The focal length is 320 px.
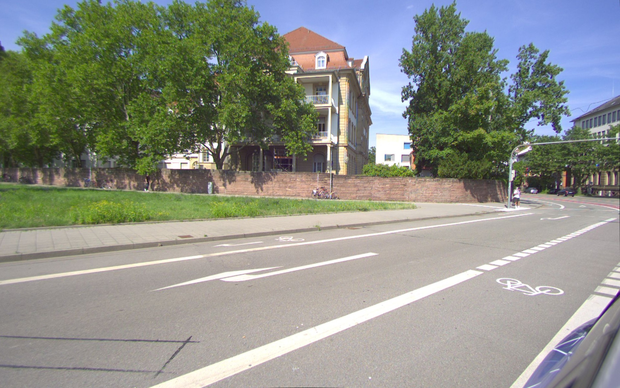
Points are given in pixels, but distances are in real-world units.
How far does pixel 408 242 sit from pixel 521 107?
1168 inches

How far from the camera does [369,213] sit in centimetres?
1635

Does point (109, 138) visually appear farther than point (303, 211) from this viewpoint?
Yes

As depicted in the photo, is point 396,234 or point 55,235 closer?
point 55,235

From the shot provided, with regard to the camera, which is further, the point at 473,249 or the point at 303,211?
the point at 303,211

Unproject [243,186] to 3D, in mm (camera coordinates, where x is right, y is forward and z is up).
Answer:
(-5993, 30852, 365)

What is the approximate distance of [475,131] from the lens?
28.5m

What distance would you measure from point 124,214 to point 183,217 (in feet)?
6.17

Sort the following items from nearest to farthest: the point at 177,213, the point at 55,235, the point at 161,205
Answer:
the point at 55,235 → the point at 177,213 → the point at 161,205

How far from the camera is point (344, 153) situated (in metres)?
41.2

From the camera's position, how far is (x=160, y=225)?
34.0 feet

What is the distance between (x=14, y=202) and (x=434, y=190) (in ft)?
96.1

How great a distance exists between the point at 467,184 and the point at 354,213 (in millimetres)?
20760

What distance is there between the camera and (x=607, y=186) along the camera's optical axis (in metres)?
72.7

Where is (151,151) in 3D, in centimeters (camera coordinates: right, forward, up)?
(-1440, 2985, 350)

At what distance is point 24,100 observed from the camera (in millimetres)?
33365

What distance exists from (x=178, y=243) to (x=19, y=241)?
340cm

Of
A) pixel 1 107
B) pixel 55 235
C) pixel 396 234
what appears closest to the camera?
pixel 55 235

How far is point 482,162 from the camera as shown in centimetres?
3053

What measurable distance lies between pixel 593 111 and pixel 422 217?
91270mm

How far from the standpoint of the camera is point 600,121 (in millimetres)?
76264

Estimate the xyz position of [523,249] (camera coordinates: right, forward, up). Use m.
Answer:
(5.61, 8.26, -1.46)

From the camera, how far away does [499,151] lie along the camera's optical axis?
30444mm
